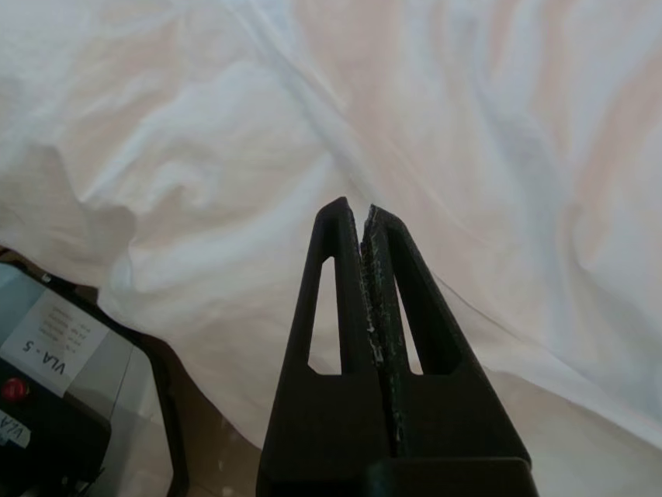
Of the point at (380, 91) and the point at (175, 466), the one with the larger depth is the point at (175, 466).
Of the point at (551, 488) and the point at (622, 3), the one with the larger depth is the point at (622, 3).
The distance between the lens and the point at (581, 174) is 29.4 centimeters.
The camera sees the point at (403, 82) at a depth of 30.6 centimeters.
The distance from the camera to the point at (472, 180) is 29.2 centimeters.
